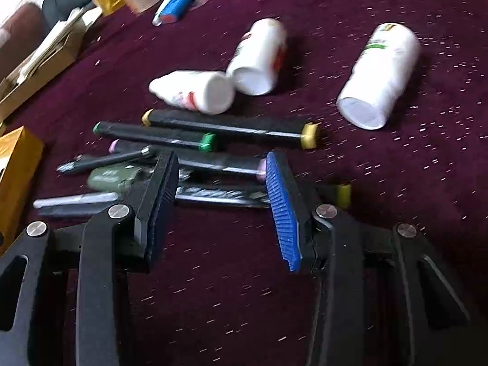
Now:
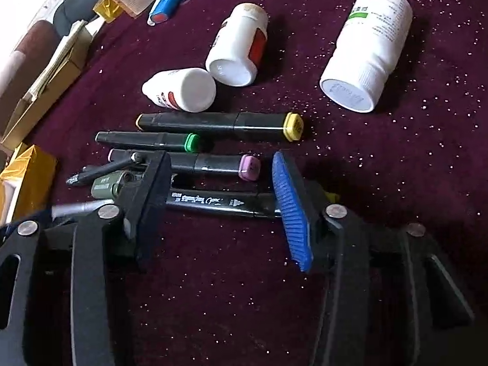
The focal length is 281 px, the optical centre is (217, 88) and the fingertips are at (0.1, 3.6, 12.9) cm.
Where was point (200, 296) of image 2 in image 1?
[210, 289]
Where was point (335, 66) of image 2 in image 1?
[356, 87]
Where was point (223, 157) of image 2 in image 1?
[241, 158]
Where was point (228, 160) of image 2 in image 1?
[245, 161]
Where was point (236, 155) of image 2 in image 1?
[253, 157]
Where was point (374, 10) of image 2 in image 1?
[392, 44]
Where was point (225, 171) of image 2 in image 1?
[243, 172]
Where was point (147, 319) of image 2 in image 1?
[149, 312]
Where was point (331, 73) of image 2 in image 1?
[350, 92]
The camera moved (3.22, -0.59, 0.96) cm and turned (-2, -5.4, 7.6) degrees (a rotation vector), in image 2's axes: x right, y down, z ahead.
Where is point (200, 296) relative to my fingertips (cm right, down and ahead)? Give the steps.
Same point in image 1: (210, 289)
Lens distortion: too large to triangulate
Depth by eye ≈ 11.9 cm
Right of the camera ≈ -0.9 cm
Down from the camera ≈ 11.1 cm
Offset = (right, down, depth) - fingertips = (-0.9, 11.1, 11.9) - (0.1, 3.6, 12.9) = (-1.0, 7.5, -1.0) cm
Would closing now pinch that exact spot? no
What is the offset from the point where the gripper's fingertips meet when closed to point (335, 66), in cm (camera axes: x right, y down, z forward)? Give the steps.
Same point in image 1: (356, 87)
Lens distortion: too large to triangulate
Depth by eye ≈ 12.4 cm
Right of the camera ≈ 5.6 cm
Down from the camera ≈ -1.0 cm
Offset = (right, down, depth) - fingertips = (5.6, -1.0, 12.4) - (0.1, 3.6, 12.9) = (5.5, -4.6, -0.5) cm
Would closing now pinch that exact spot? no
